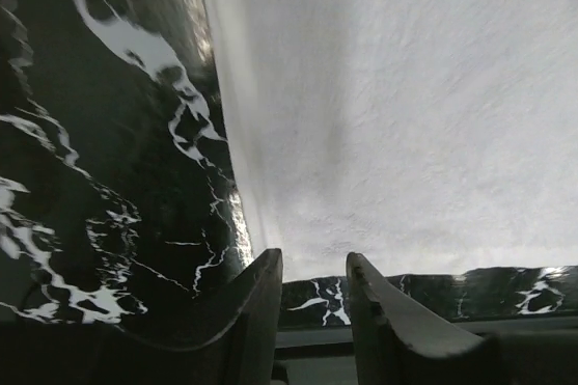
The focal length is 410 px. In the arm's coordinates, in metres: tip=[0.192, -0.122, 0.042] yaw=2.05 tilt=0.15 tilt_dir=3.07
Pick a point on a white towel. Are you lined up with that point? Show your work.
White towel: pixel (438, 114)
Spot straight below the gripper: (308, 194)
Gap right in the picture ≈ 0.049 m
Gap up in the picture ≈ 0.039 m
Picture right, in the arm's axes = (cos(yaw), sin(yaw)) = (cos(2.05), sin(2.05)) = (-0.461, 0.887)
Picture up, in the arm's axes = (-sin(yaw), cos(yaw)) = (-0.887, -0.461)
Move = gap right × picture right + gap up × picture up = 0.049 × (-0.461, 0.887) + 0.039 × (-0.887, -0.461) = (-0.057, 0.025) m
Target = tip + move = (0.192, -0.122) + (-0.057, 0.025) = (0.135, -0.097) m
Distance to move = √((-0.057)² + 0.025²) = 0.062 m
Lined up (within 0.02 m)? 0.062 ≥ 0.02, so no
